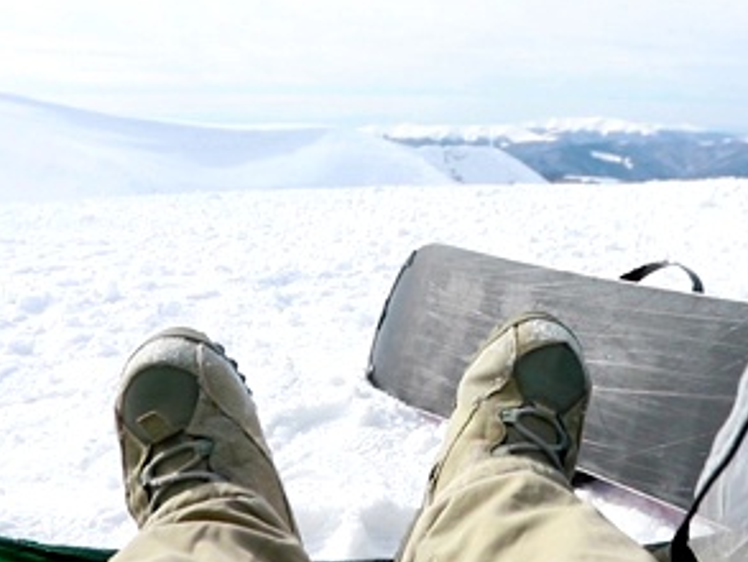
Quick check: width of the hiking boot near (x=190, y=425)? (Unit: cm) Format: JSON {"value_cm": 11.3}
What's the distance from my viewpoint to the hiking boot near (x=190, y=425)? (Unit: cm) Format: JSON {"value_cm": 83.6}
